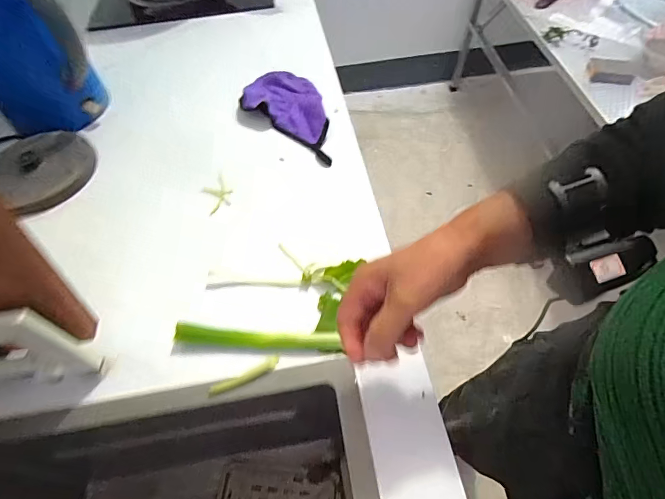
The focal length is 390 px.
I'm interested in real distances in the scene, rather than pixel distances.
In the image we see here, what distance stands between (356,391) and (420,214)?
47.20 inches

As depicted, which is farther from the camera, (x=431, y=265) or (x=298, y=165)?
(x=298, y=165)

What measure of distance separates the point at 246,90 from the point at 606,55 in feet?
3.325

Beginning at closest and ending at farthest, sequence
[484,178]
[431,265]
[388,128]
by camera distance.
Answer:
1. [431,265]
2. [484,178]
3. [388,128]

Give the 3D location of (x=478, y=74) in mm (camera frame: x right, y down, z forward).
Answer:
(728, -868, 1961)

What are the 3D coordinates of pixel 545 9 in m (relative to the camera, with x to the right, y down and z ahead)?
(0.673, -0.758, 1.246)

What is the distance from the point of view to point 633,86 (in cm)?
99.3

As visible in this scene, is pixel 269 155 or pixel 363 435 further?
pixel 269 155

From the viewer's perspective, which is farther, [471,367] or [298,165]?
[471,367]

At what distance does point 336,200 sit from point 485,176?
125.6 centimetres

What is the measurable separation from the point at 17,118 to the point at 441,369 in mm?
1149

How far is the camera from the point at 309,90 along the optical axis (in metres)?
0.637

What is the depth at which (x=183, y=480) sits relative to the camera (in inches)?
20.19

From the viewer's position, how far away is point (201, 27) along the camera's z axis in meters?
0.922

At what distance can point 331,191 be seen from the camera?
1.802 ft

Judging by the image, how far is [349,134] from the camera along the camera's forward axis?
1.915 ft

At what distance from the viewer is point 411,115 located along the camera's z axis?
183.3 cm

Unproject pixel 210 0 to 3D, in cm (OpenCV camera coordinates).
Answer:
(-31.6, -64.2, 101.9)

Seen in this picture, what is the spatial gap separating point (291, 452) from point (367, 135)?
1492 mm

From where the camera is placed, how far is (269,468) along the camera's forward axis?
517mm

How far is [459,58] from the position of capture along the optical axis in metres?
1.874

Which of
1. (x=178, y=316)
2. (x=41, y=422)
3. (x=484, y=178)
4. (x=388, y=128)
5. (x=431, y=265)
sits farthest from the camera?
(x=388, y=128)

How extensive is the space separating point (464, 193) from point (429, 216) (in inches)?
7.97
